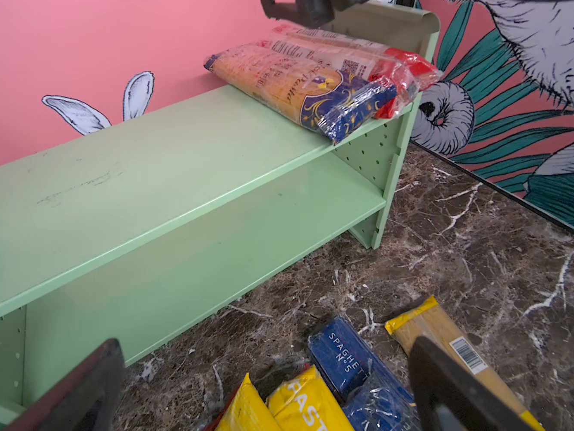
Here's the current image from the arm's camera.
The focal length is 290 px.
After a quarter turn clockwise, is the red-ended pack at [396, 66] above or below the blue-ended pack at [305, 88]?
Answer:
Below.
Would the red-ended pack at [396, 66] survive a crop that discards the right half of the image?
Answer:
No.
